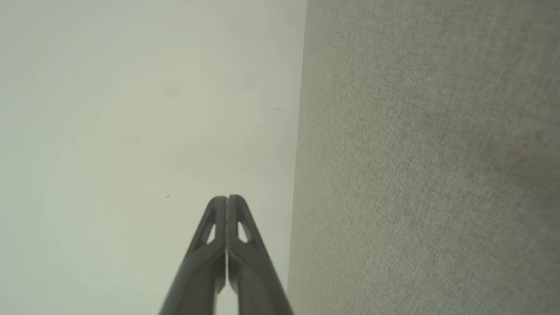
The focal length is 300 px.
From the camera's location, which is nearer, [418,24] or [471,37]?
[471,37]

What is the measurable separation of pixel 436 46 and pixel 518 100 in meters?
0.060

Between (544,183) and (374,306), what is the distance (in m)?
0.154

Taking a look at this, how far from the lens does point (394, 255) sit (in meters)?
0.212

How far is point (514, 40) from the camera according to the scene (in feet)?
0.461

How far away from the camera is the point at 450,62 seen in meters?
0.173

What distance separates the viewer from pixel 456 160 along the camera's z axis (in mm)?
167

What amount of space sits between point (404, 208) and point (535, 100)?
0.307 feet

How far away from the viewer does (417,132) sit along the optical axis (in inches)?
7.69

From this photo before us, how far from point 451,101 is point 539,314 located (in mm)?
105

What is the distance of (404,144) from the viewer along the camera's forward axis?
0.207 meters

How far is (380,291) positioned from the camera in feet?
0.742

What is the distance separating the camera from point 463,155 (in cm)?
16.3

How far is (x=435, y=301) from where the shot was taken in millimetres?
177

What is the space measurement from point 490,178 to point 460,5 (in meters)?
0.086

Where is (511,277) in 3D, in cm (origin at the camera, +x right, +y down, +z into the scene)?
(10.1, 5.3, 13.6)

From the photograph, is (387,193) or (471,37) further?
(387,193)

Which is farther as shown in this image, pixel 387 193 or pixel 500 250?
pixel 387 193

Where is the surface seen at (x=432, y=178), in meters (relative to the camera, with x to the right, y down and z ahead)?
(0.086, 0.013, 0.184)

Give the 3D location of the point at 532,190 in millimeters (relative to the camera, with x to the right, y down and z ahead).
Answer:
(101, 13, 130)
